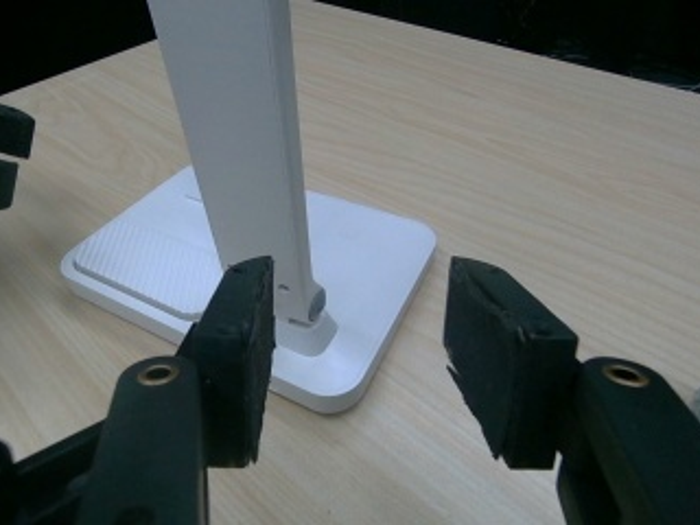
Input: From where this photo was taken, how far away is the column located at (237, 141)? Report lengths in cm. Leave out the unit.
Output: 13.8
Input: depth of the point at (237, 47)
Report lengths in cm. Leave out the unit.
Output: 11.8
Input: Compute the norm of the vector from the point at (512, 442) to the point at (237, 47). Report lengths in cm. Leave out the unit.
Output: 10.7
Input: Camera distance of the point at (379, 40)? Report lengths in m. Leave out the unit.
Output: 0.492
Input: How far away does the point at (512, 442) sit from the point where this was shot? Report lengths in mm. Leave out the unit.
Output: 76
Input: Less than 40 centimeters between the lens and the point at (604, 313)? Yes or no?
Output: Yes.
